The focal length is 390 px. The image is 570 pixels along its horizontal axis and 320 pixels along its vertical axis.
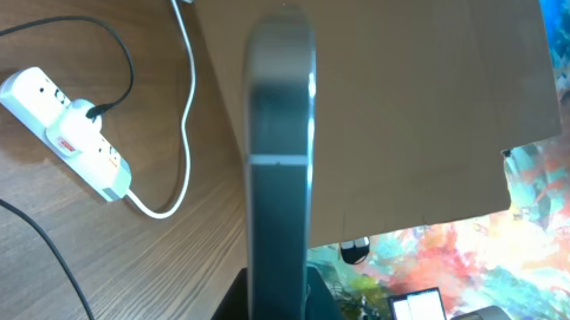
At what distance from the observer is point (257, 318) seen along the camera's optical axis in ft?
0.215

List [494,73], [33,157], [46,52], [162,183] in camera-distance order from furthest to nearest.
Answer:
[494,73]
[162,183]
[46,52]
[33,157]

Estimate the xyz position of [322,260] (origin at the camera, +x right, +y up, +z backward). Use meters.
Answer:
(0.245, -0.662, -2.548)

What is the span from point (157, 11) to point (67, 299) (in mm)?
599

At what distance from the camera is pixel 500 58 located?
34.94 inches

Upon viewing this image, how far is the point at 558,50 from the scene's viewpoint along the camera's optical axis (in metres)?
2.053

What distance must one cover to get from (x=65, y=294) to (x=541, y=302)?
2798 mm

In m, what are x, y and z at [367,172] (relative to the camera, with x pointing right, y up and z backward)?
(0.214, -0.033, -1.004)

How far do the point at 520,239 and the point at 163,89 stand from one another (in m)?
2.369

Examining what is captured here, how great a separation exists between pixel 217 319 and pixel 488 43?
99.5cm

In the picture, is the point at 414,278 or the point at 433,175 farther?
the point at 414,278

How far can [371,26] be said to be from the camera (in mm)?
915

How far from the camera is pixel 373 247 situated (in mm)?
2486

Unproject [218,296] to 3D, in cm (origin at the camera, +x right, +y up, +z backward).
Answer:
(-13.6, -27.8, -78.2)

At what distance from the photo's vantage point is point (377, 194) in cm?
101.3

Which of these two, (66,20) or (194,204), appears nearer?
(66,20)

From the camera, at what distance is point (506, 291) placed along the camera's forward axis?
2.420 m

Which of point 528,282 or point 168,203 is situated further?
point 528,282

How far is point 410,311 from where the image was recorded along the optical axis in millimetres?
2455

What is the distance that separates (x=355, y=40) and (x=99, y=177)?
0.671 metres

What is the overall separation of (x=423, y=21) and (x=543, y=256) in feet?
6.902

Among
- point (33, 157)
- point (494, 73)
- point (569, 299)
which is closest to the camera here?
point (33, 157)

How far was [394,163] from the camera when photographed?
3.233 ft
